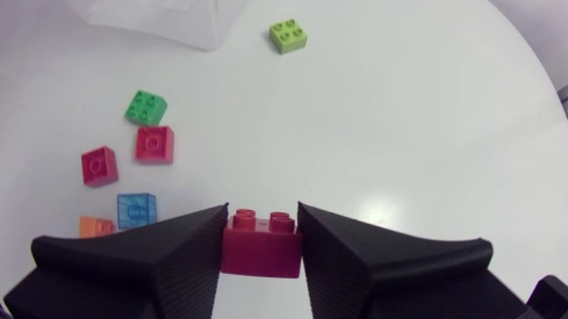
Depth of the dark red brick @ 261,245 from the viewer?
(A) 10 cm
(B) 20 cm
(A) 10 cm
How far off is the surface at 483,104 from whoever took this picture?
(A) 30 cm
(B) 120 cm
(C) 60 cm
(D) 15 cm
(A) 30 cm
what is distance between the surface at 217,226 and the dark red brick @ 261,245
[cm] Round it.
2 cm.
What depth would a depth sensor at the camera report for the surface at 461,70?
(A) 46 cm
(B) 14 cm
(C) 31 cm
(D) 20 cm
(C) 31 cm
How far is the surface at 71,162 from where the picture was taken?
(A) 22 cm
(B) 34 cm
(A) 22 cm
